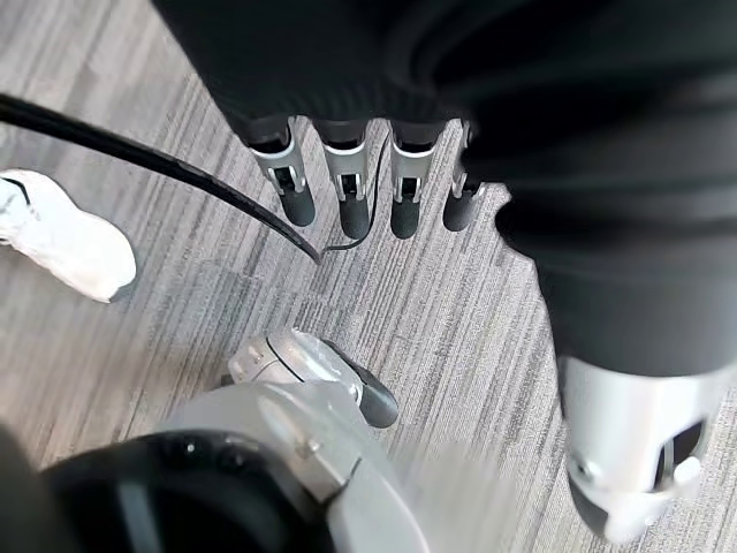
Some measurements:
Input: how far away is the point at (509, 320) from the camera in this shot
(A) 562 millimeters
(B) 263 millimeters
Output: (A) 562 millimeters
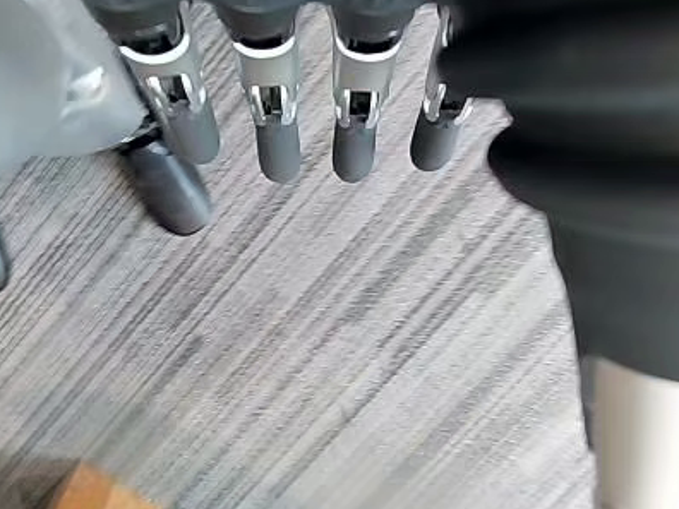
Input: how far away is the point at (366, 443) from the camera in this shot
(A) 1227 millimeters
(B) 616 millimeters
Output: (B) 616 millimeters
